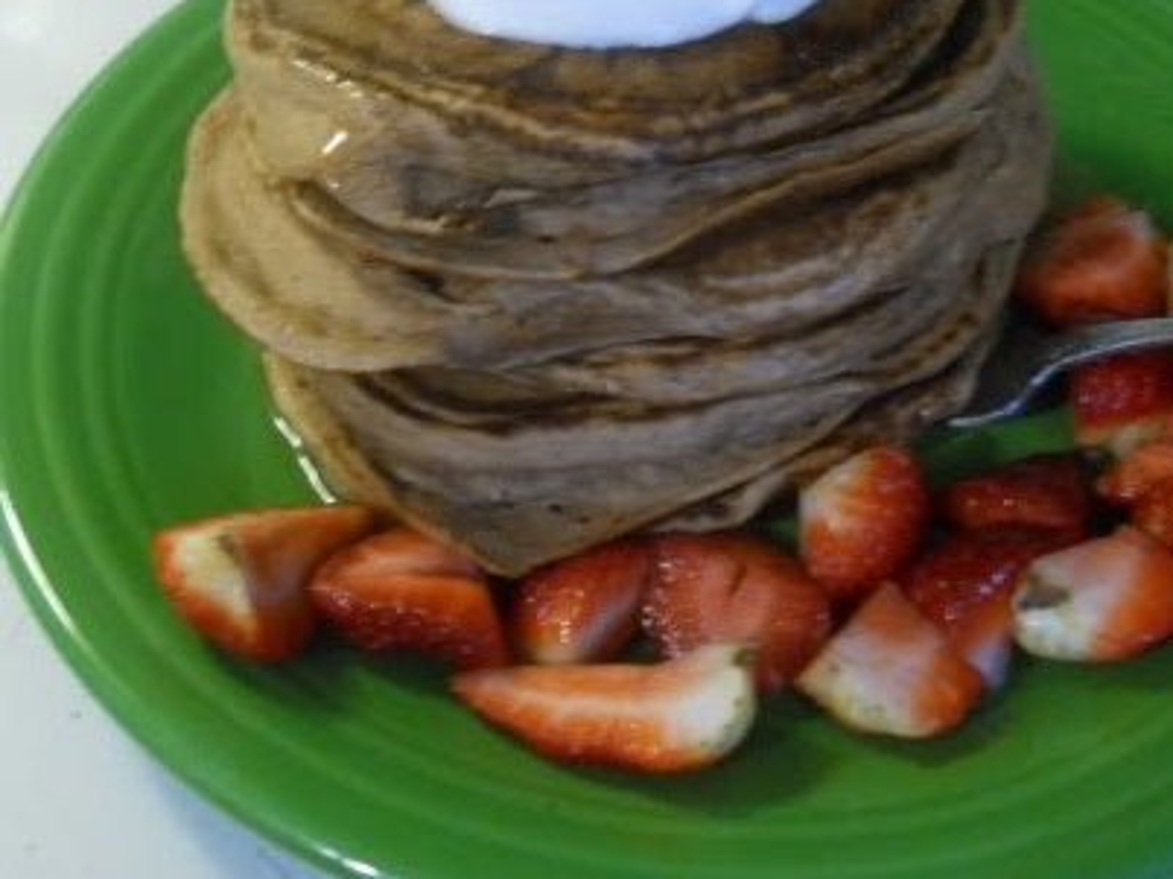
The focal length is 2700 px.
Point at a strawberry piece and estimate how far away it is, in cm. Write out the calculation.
Pixel: (622, 708)
Edge pixels: (453, 690), (754, 711)
Size in pixels = √((754 − 453)² + (711 − 690)²) = 302 px
Real size ≈ 4.6 cm
Depth = focal length × real size ÷ size in pixels = 2700 × 4.6 ÷ 302 = 41.1 cm
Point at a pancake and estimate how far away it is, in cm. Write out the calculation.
Pixel: (620, 214)
Edge pixels: (205, 284), (1046, 138)
Size in pixels = √((1046 − 205)² + (284 − 138)²) = 854 px
Real size ≈ 13.6 cm
Depth = focal length × real size ÷ size in pixels = 2700 × 13.6 ÷ 854 = 43.0 cm
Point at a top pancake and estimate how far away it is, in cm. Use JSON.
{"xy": [625, 97], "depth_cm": 41.2}
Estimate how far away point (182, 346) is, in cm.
47.7
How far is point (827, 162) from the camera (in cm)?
42.2
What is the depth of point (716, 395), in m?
0.44
